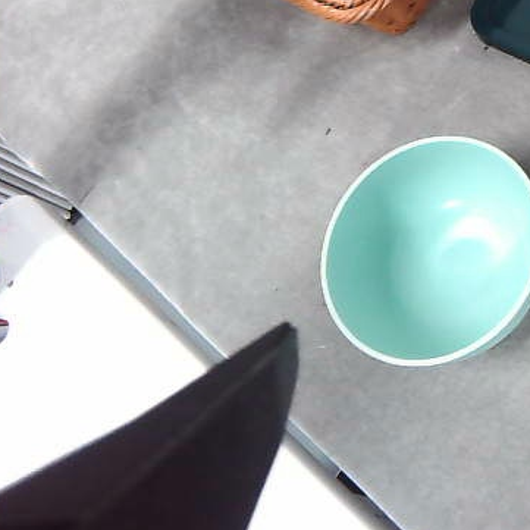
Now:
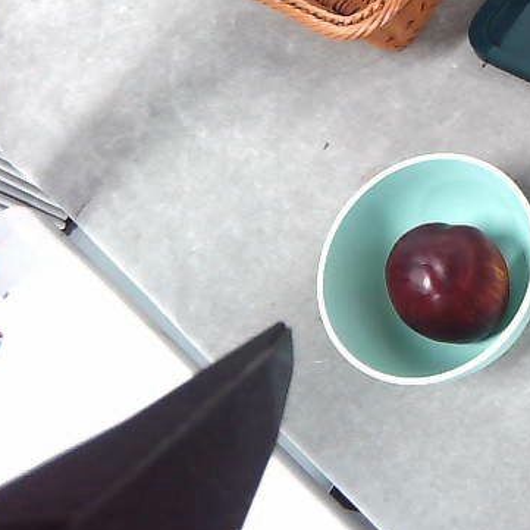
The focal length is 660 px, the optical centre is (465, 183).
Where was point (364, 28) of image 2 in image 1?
[365, 11]
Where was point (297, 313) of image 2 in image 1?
[301, 298]
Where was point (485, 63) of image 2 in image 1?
[487, 46]
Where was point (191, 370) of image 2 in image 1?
[196, 359]
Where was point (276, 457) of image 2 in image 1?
[285, 446]
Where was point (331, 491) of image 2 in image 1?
[338, 476]
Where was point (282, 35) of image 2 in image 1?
[283, 20]
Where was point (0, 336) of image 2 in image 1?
[6, 325]
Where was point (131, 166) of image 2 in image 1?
[133, 154]
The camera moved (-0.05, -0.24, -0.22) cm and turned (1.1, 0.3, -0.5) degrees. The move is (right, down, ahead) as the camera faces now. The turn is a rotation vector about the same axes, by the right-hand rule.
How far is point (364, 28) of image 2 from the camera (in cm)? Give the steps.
Match in image 1: (365, 11)
Lens distortion: small
Without the rotation = (365, 11) rotated by (-1.1, -0.3, 0.5) degrees = (363, 23)
Shift in y = 23 - 28 = -5 px, too small to triangulate
Depth by eye ≈ 41.2 cm
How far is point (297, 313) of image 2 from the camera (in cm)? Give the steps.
Match in image 1: (301, 298)
Lens distortion: small
Without the rotation = (301, 298) rotated by (-1.1, -0.3, 0.5) degrees = (296, 310)
Shift in y = 310 - 313 = -3 px, too small to triangulate
Depth by eye ≈ 40.9 cm
